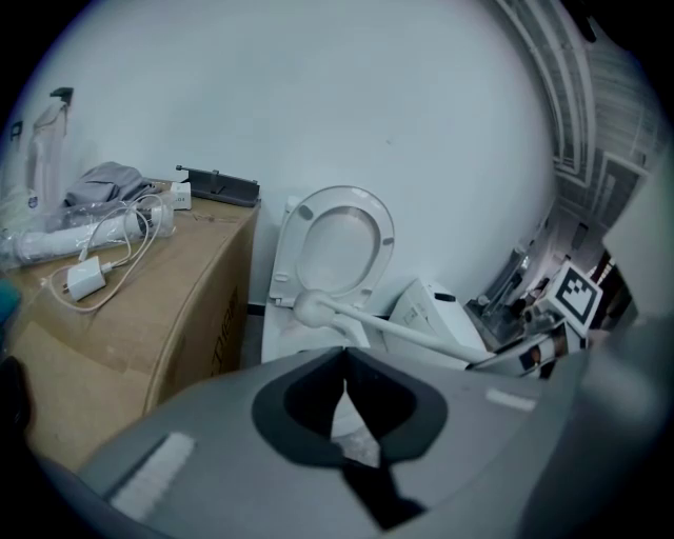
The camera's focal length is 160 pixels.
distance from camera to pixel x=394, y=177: 63 centimeters.
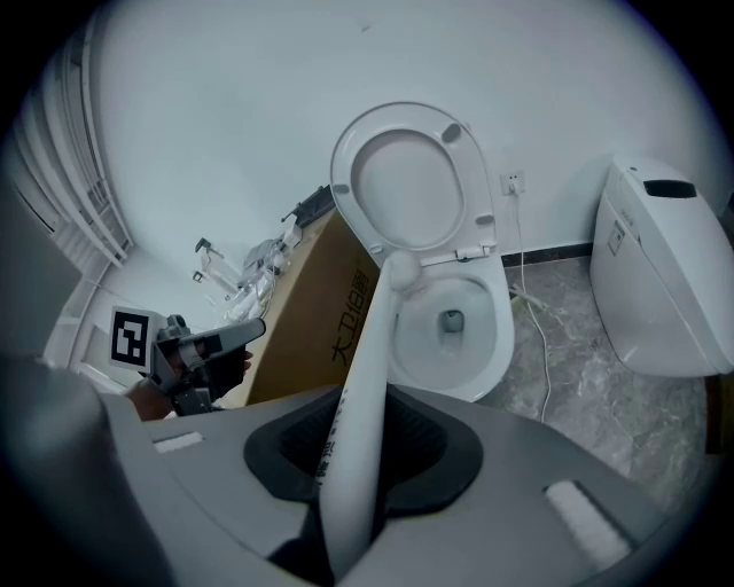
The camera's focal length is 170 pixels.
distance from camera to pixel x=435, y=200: 36 centimeters.
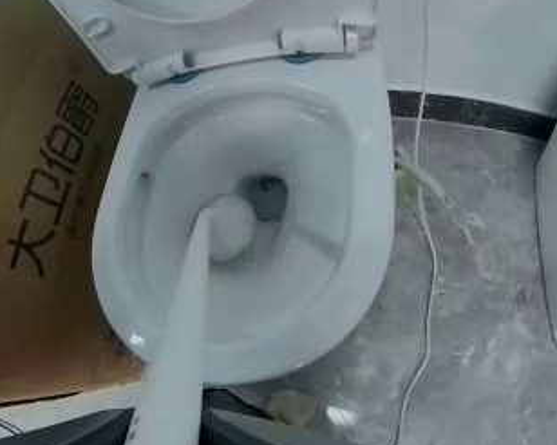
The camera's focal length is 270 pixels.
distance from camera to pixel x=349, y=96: 33 centimeters.
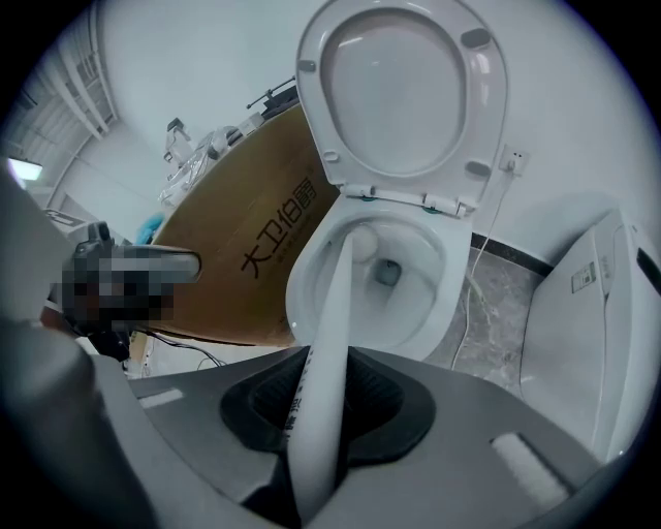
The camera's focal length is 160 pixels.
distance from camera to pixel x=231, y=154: 26 centimeters.
